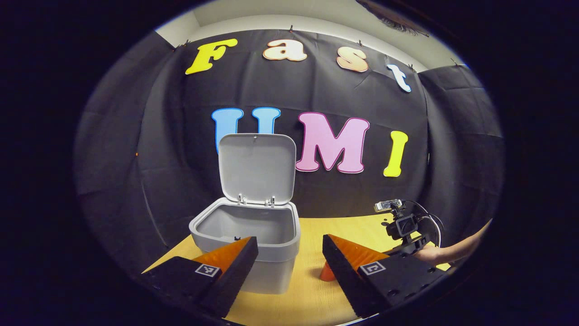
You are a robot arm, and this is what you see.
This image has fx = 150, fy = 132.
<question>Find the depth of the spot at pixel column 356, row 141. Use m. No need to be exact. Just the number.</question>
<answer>0.63</answer>
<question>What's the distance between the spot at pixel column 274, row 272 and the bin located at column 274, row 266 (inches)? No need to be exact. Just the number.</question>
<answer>1</answer>
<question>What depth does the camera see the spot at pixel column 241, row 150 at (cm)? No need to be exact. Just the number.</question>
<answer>32</answer>
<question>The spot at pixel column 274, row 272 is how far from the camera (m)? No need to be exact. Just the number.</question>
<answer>0.20</answer>
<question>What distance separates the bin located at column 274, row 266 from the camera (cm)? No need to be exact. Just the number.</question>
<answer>19</answer>
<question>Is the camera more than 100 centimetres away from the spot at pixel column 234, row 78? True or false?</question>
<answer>False</answer>
